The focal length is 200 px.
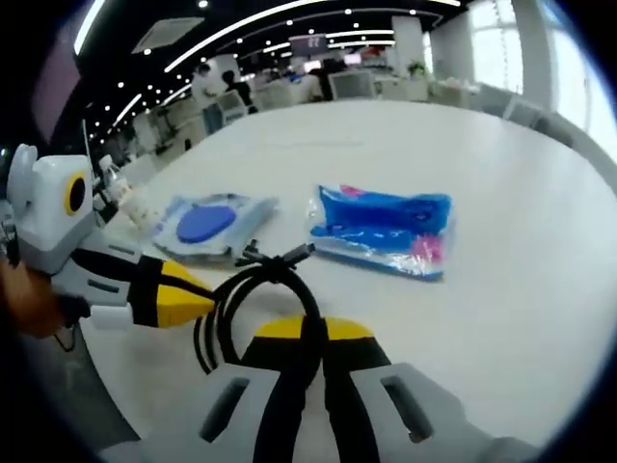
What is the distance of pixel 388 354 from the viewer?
0.117m

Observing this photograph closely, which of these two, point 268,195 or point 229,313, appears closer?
point 229,313

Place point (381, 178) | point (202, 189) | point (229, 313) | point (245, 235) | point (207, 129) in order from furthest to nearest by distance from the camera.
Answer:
point (207, 129)
point (202, 189)
point (381, 178)
point (245, 235)
point (229, 313)

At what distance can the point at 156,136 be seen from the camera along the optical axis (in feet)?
12.252

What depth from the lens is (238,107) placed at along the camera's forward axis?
7.991 ft

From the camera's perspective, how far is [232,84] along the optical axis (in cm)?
227.3

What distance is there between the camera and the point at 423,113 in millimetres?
554

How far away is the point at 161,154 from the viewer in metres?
4.010

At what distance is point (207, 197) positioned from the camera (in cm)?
31.6

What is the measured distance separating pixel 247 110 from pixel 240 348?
309.4cm

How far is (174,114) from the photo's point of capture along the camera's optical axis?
381.6cm

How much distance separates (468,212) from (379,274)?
0.146 m

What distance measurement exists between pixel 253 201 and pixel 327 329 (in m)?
0.226

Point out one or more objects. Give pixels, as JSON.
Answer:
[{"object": "cable", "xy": [253, 298]}]

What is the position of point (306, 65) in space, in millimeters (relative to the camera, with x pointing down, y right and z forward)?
(-2534, -104, 2446)

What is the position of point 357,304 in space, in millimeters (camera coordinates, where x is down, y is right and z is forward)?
(61, 35, 152)

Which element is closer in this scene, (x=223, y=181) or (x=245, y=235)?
(x=245, y=235)

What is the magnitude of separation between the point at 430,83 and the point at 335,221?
134.11 inches
